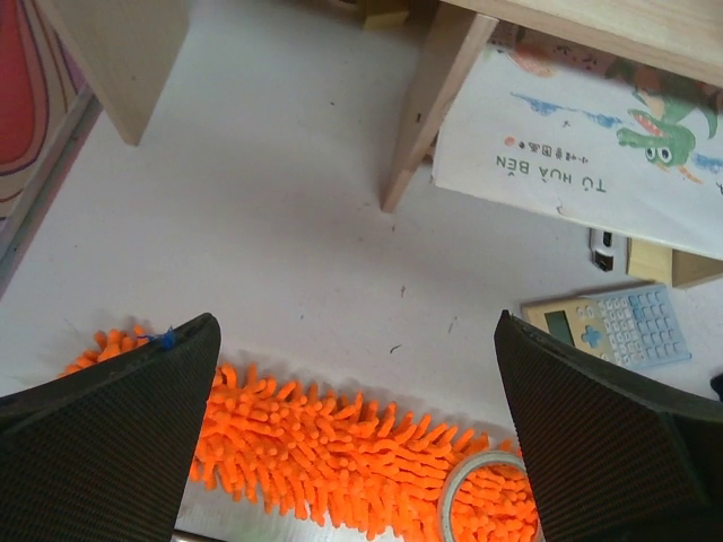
Q: What's the z-distance of the point at 343,246 from the camera?
A: That's 423 millimetres.
Q: how far the point at 558,416 from the point at 247,197
A: Best guess: 370 millimetres.
Q: I need to know which of the point at 99,459 and the point at 269,252 is farther from the camera.
A: The point at 269,252, I'd say.
